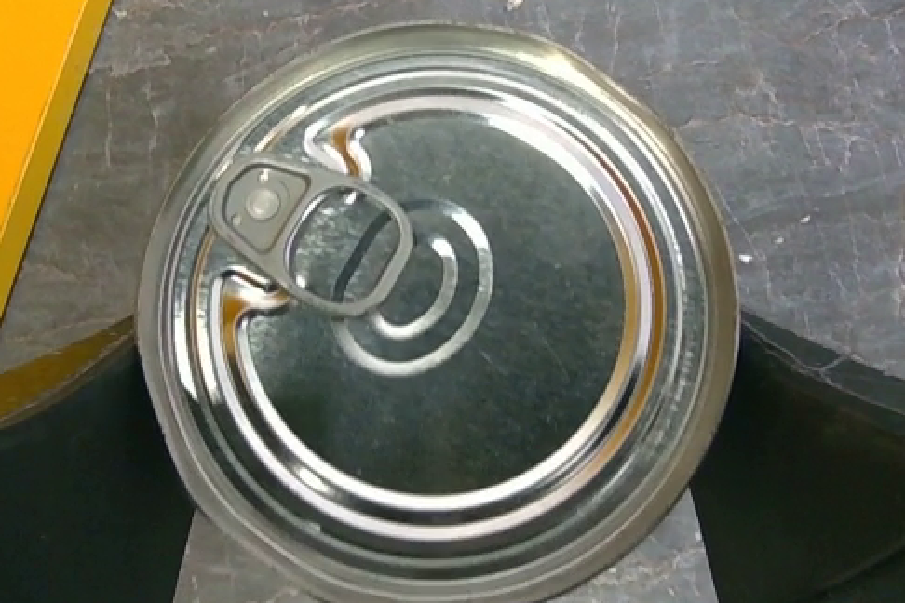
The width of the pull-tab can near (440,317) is 0.081 metres.
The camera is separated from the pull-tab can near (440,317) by 0.099 metres.
